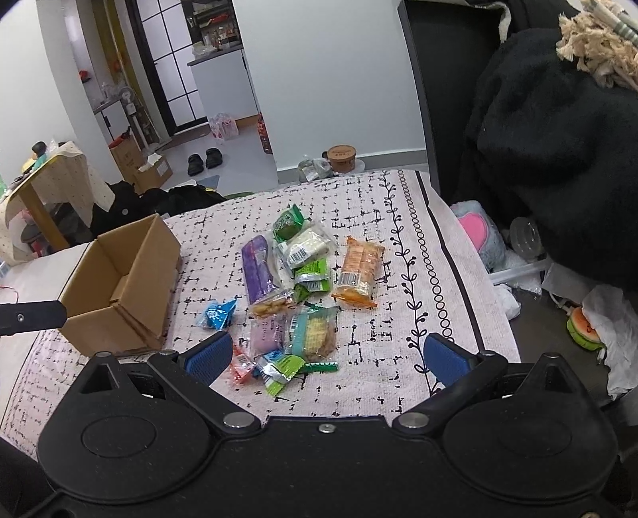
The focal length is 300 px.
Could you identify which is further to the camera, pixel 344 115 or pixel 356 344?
pixel 344 115

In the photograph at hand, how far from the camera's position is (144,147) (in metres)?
2.625

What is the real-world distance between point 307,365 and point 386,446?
0.258m

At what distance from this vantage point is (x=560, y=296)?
0.277m

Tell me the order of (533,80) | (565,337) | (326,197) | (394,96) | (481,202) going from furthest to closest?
(394,96)
(326,197)
(481,202)
(565,337)
(533,80)

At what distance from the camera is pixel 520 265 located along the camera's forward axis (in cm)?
33.9

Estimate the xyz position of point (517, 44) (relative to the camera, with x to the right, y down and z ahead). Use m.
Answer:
(0.245, -0.283, 0.245)

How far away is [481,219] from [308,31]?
119.9 centimetres

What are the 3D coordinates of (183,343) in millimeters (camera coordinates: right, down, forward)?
(-189, 106, 349)

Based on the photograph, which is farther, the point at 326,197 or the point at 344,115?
the point at 344,115

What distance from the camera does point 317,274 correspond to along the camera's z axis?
34.4 centimetres

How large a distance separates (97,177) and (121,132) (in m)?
1.853

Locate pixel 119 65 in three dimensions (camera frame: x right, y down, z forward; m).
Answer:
(-2.219, -2.099, 2.047)

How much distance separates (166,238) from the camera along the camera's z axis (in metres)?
0.420

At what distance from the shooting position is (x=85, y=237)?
1319 millimetres

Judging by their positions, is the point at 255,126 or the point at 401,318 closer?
the point at 401,318

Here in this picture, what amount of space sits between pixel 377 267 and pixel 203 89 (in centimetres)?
260.4

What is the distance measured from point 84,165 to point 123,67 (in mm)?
2449

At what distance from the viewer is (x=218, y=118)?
7.233ft

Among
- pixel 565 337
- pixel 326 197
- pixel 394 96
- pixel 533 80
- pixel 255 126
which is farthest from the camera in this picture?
pixel 255 126

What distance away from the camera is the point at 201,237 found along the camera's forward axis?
0.513 m

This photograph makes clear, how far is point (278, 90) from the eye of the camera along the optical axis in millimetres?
1208

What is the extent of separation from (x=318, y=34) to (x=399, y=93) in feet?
1.545
